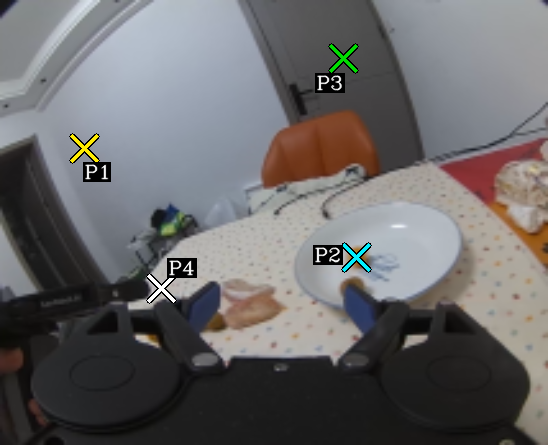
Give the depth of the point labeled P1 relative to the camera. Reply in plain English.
It's roughly 72.5 inches from the lens.
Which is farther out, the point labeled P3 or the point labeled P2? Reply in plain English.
My answer is the point labeled P3.
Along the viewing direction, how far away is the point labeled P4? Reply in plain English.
18.8 inches from the camera.
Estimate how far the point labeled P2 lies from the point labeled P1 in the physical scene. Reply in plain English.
Close to 104.1 inches.
